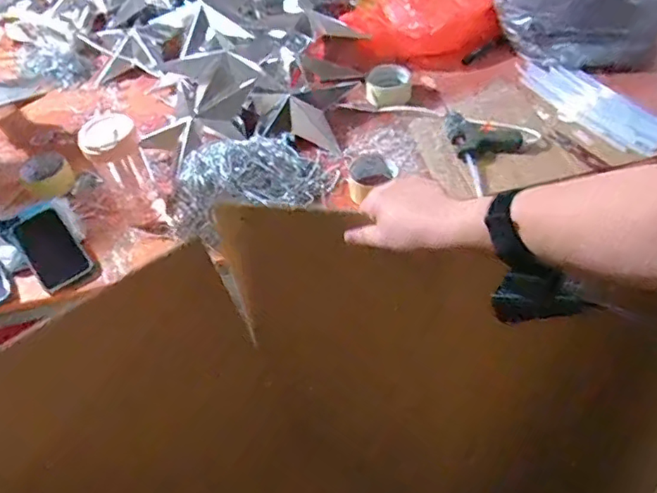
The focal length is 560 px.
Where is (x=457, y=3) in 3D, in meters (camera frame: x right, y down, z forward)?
(0.265, -0.499, 1.148)

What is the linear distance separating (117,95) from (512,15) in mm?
834

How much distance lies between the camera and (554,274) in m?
0.440

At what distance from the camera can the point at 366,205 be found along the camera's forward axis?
1.865 feet

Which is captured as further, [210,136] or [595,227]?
[210,136]

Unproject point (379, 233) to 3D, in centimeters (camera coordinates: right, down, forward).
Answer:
(5.1, -1.3, 54.8)

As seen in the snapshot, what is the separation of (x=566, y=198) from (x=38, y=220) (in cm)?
81.5

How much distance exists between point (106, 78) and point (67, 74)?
9.1cm

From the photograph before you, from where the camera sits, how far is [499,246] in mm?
450

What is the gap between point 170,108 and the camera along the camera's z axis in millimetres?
1089

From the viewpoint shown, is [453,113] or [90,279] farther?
[453,113]

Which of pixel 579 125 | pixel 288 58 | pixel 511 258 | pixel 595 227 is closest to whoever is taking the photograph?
pixel 595 227

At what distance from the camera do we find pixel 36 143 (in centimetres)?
112.2

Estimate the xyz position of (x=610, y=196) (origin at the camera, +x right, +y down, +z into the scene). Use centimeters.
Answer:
(19.7, -3.5, 39.0)

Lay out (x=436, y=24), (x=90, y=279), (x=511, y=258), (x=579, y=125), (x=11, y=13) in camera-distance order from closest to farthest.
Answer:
(x=511, y=258), (x=90, y=279), (x=579, y=125), (x=436, y=24), (x=11, y=13)

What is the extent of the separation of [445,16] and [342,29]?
284 mm

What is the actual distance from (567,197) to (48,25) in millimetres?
1391

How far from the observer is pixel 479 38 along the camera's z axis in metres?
1.147

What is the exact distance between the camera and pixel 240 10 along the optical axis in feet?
3.971

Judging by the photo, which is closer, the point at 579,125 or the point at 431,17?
the point at 579,125

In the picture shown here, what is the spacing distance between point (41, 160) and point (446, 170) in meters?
0.695

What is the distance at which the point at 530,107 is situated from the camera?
3.270 feet

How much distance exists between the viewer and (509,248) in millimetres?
446
